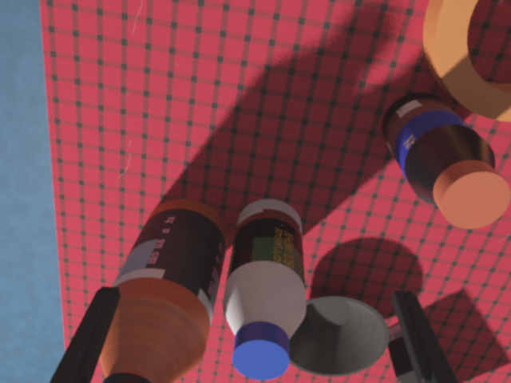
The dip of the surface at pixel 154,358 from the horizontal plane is 57°.
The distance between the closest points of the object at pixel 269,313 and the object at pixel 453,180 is 83 mm.
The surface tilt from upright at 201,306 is 1°.
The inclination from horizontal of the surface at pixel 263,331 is 90°.
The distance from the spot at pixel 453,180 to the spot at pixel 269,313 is 115 mm.
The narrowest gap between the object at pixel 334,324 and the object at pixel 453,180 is 107 mm.
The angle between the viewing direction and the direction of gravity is 28°.
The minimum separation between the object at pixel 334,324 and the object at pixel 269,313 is 27 mm.
